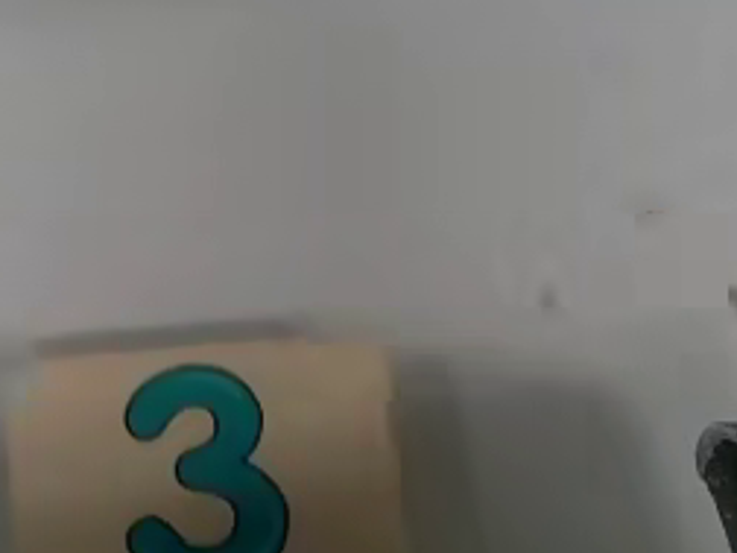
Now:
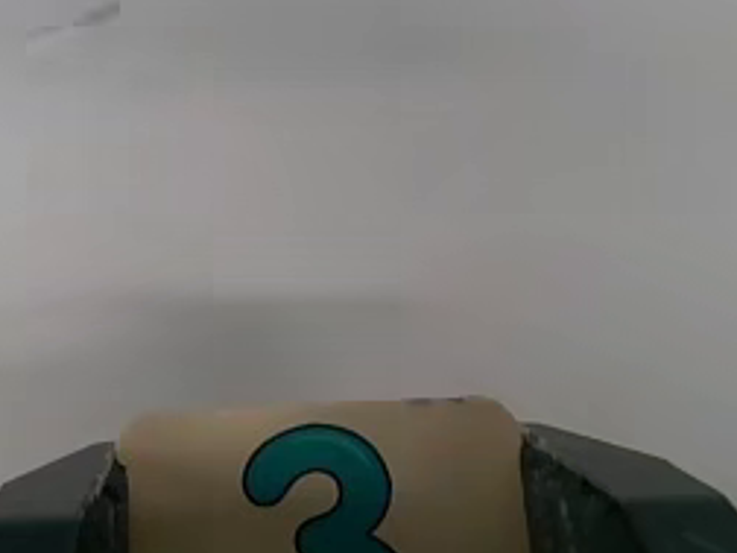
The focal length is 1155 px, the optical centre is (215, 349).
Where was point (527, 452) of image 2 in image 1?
on the gripper
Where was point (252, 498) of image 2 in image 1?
moved
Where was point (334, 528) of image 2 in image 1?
moved
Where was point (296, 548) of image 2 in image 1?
moved
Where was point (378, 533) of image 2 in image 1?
moved
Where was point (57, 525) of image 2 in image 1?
on the gripper
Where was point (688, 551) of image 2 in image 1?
on the gripper
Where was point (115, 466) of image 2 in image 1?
on the gripper
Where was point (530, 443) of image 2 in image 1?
on the gripper
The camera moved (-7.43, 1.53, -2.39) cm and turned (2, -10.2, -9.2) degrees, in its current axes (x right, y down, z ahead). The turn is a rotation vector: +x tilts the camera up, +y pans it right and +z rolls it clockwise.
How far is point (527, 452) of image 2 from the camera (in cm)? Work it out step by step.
Same point in image 1: it moves with the camera, so can't triangulate
Depth by eye ≈ 9.3 cm
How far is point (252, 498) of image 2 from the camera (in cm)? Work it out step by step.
Same point in image 1: it moved, so can't triangulate
Depth by eye ≈ 9.5 cm
